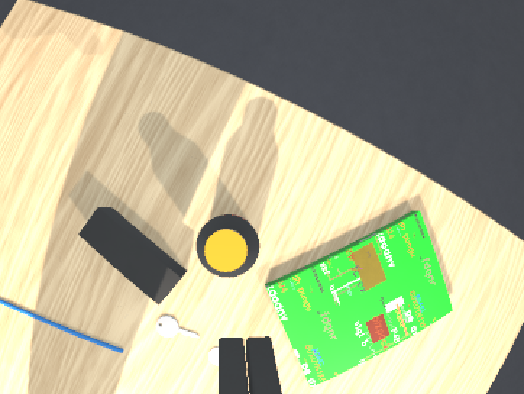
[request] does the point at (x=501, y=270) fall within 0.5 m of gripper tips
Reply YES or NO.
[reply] YES
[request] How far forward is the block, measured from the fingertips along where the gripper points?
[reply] 0.180 m
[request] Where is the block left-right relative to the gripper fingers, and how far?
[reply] 0.091 m to the left
